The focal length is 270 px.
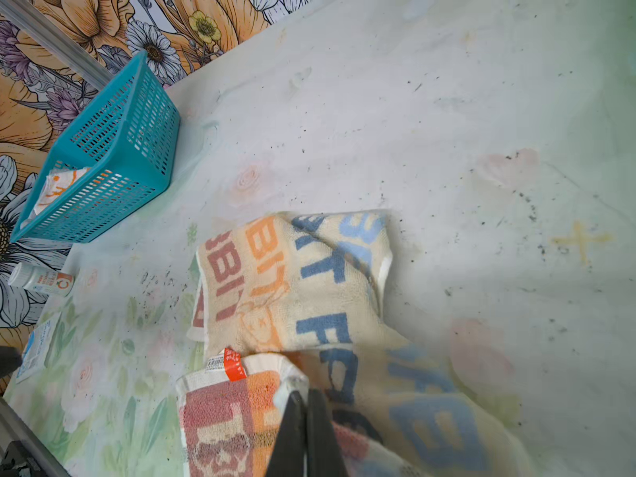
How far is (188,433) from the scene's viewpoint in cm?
21.9

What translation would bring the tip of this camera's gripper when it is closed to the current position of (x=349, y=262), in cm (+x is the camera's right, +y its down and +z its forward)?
(2.9, -3.7, 11.6)

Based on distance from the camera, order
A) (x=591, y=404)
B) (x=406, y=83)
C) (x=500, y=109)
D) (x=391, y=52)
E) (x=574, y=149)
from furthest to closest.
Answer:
(x=391, y=52)
(x=406, y=83)
(x=500, y=109)
(x=574, y=149)
(x=591, y=404)

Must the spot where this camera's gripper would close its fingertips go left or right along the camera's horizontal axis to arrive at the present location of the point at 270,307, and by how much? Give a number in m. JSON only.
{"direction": "left", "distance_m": 0.034}

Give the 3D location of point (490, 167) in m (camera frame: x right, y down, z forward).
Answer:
(0.132, -0.050, 0.215)

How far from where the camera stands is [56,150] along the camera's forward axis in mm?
582

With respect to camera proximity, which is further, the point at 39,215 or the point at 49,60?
the point at 49,60

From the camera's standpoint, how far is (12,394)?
1.531 ft

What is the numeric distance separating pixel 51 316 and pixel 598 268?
795mm

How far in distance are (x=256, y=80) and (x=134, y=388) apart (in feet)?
1.50

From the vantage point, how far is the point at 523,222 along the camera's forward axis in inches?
7.47

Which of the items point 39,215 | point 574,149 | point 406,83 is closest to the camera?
point 574,149

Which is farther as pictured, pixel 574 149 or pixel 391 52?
pixel 391 52

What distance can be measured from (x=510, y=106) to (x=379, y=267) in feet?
0.53

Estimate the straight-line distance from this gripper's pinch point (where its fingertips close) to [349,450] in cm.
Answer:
5.1

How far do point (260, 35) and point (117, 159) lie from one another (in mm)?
335

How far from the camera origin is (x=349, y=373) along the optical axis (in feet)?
0.58

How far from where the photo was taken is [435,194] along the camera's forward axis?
22.7cm

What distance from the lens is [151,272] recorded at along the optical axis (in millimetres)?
389

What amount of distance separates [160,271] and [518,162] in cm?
42.7

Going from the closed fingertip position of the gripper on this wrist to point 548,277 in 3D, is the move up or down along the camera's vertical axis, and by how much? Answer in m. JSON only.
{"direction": "up", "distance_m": 0.032}

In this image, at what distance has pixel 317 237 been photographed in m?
0.24

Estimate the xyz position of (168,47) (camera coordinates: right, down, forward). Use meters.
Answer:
(-0.347, -0.410, 0.620)

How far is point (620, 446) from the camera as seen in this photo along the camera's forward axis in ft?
0.43

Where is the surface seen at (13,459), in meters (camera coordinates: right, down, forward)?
(-0.467, 0.316, 0.367)

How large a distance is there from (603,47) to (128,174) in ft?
1.76

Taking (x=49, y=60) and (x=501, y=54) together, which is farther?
(x=49, y=60)
